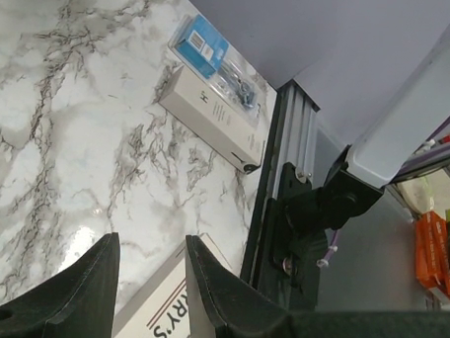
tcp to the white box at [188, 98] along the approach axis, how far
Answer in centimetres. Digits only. 33.3
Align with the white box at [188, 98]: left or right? right
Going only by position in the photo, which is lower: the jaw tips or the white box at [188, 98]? the jaw tips
